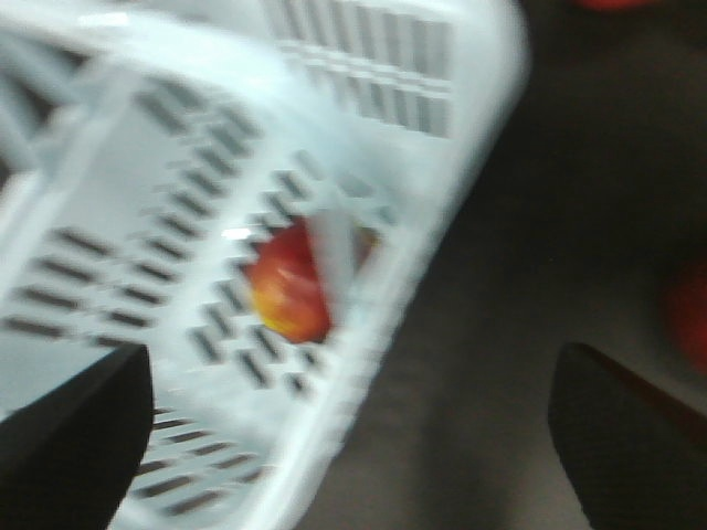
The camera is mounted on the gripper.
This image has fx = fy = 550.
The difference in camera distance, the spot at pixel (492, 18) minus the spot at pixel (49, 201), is -39 millimeters.
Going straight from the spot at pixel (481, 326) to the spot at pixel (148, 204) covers 218 millimeters.
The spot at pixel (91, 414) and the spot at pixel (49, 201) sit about 219 millimeters from each other.
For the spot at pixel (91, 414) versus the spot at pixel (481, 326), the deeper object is the spot at pixel (481, 326).
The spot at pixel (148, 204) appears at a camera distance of 330 millimeters.
